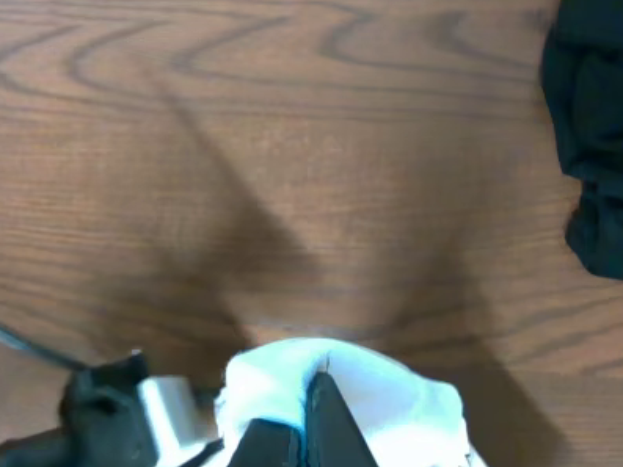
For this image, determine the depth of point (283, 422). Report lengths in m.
0.074
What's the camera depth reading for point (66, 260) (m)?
0.439
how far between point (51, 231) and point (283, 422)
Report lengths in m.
0.437
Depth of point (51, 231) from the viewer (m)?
0.446
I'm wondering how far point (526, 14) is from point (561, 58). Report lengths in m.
0.055
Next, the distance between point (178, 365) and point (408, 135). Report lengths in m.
0.265
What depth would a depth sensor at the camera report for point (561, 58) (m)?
0.390
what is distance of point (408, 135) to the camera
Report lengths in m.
0.415
